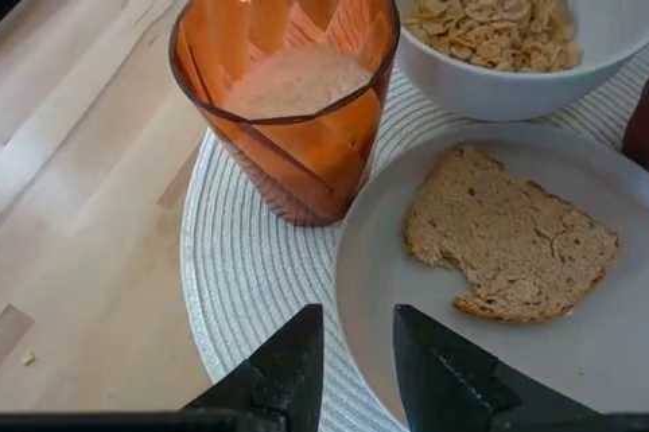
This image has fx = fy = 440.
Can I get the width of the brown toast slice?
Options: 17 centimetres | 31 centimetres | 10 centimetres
10 centimetres
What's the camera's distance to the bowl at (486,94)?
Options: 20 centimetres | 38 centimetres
20 centimetres
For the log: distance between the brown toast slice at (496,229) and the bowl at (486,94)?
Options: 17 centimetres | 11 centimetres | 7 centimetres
7 centimetres
